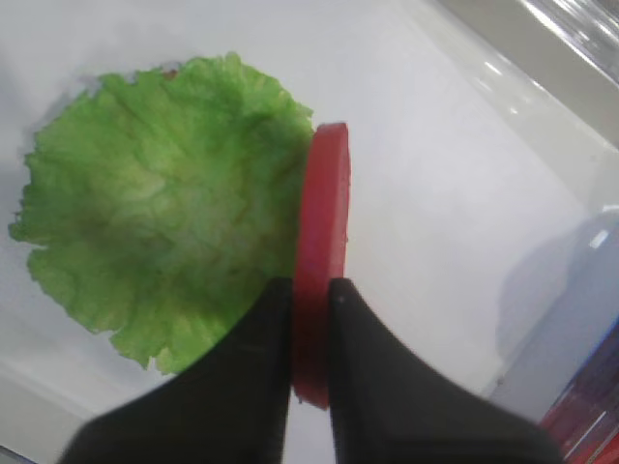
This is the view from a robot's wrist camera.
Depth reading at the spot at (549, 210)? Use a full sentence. The distance between the camera and the spot at (549, 210) comes out to 213 mm.
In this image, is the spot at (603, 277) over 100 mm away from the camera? Yes
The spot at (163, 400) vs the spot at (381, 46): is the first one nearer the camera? Yes
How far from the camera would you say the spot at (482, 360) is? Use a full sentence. The z-distance from the camera to the spot at (482, 360) is 223 mm.
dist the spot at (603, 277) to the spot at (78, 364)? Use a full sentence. Measured in 3D, the distance from the spot at (603, 277) to the spot at (78, 364) is 235 mm.
